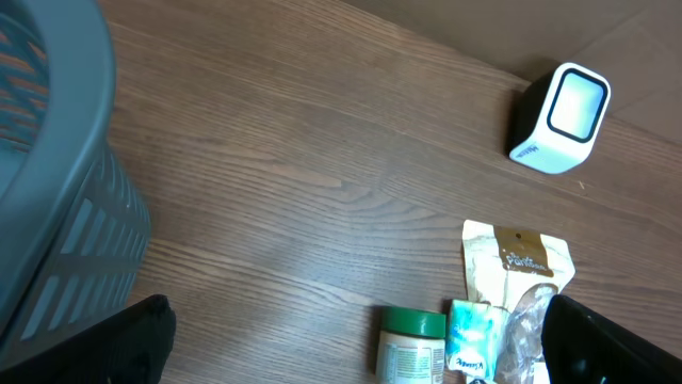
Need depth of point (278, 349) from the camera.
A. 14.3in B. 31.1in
A
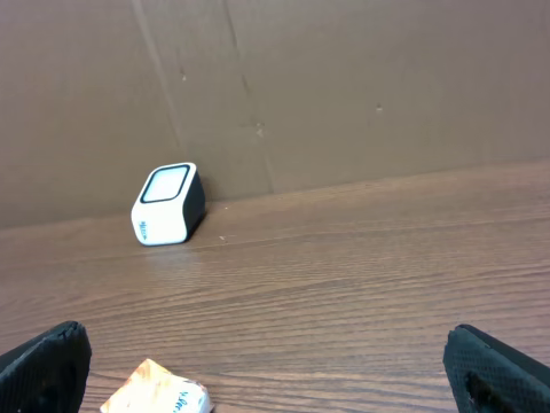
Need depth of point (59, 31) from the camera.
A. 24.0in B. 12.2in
A
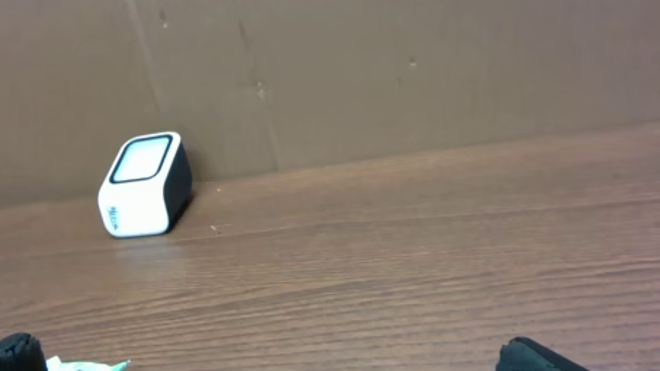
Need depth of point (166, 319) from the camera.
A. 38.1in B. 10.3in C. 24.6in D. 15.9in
D
